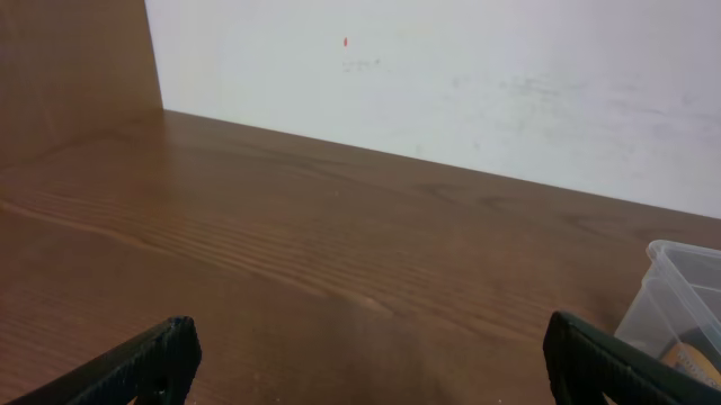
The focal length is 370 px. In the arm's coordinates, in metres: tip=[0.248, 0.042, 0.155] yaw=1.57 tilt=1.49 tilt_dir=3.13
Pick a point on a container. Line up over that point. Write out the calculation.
Container: at (669, 326)
Spot straight below the gripper: below the image
Offset right in the image ≈ 0.213 m
Offset up in the image ≈ 0.099 m
Image right, in the arm's axes = (cos(yaw), sin(yaw)) = (cos(1.57), sin(1.57)) = (0.001, 1.000)
Image up, in the arm's axes = (-sin(yaw), cos(yaw)) = (-1.000, 0.001)
Move = offset right · image right + offset up · image up = 0.213 · (0.001, 1.000) + 0.099 · (-1.000, 0.001) = (-0.099, 0.213) m
Target = tip + move = (0.248, 0.042) + (-0.099, 0.213) = (0.149, 0.255) m
Distance to move = √((-0.099)² + 0.213²) = 0.235 m
Lined up already (within 0.02 m)? 0.235 ≥ 0.02, so no
